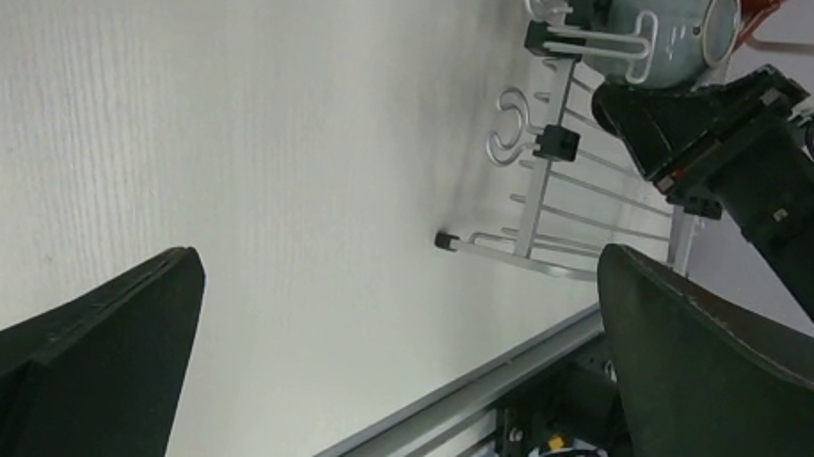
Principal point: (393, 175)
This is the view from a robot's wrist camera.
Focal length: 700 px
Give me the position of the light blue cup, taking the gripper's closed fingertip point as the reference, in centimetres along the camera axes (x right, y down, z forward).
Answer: (19.0, -12.8, 28.9)
